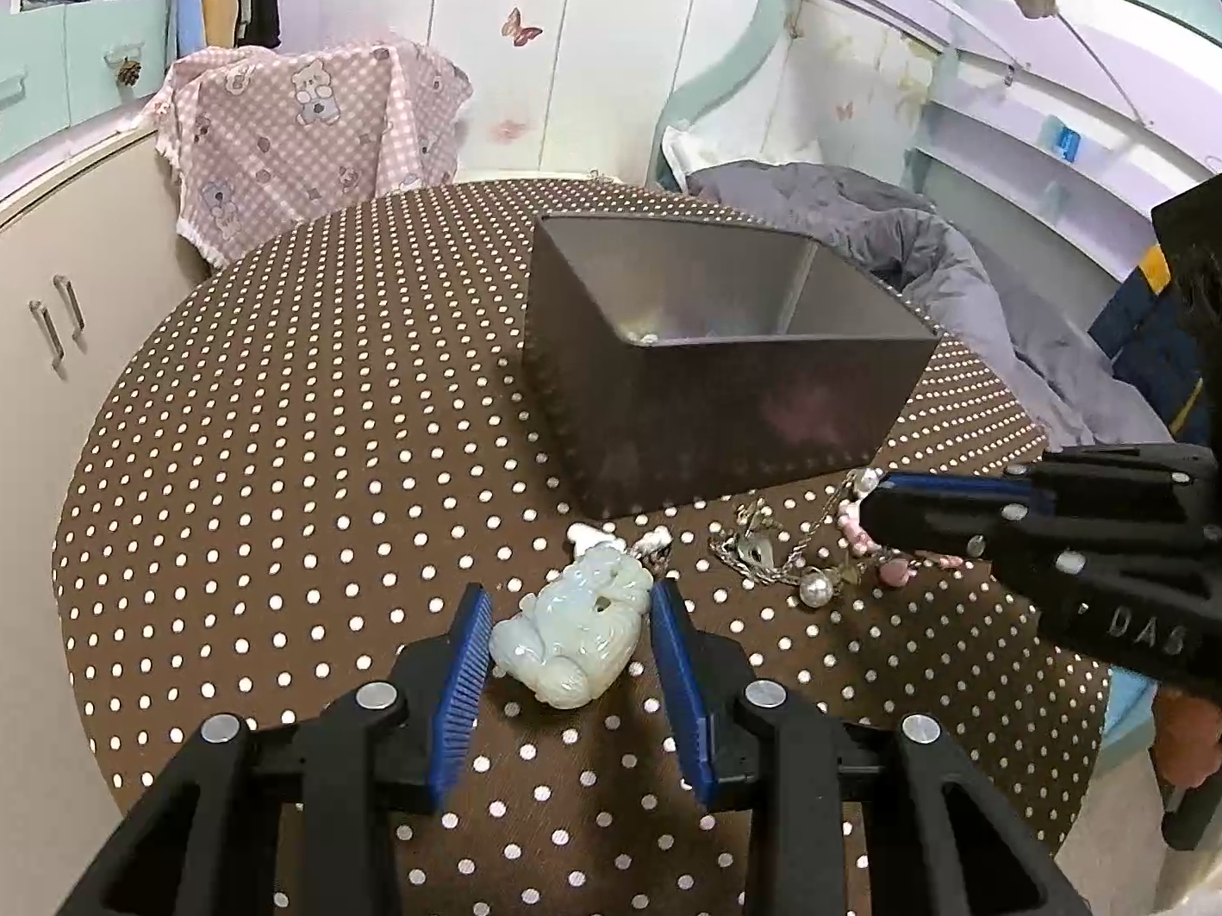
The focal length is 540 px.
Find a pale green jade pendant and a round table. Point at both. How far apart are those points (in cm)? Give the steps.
Pale green jade pendant: pixel (572, 636), depth ≈ 11.3 cm
Round table: pixel (308, 446), depth ≈ 17.6 cm
Difference in the image plane ≈ 10.5 cm
Depth difference = 17.6 − 11.3 = 6.3 cm
Straight-line distance = √(difference in the image plane² + depth difference²) = √(10.5² + 6.3²) = 12.2 cm
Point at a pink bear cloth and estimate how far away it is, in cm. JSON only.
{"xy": [308, 136], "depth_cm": 73.9}
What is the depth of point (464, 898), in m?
0.088
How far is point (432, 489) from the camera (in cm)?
17.0
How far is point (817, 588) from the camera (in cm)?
15.5
